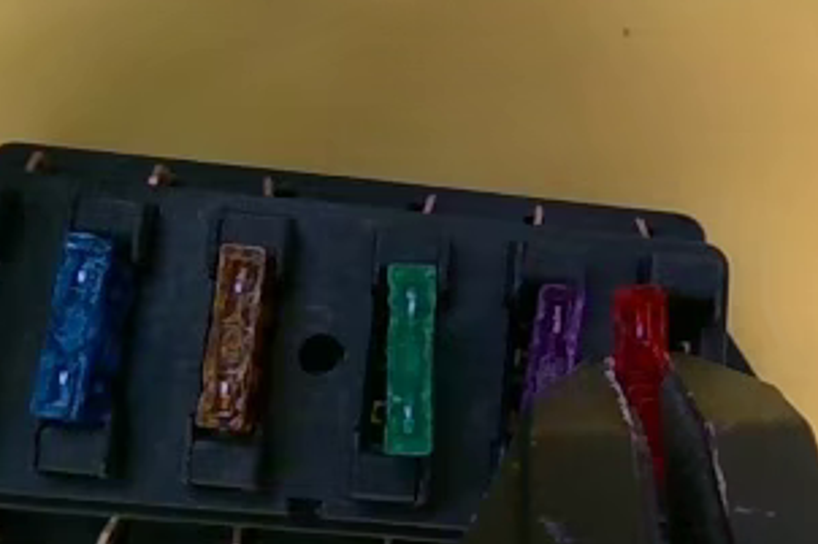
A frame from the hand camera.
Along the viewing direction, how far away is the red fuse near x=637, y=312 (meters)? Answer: 0.108
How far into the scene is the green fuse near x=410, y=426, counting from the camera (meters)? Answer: 0.116
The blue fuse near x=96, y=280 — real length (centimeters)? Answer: 2.0
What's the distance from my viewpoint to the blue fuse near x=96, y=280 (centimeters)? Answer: 11.2
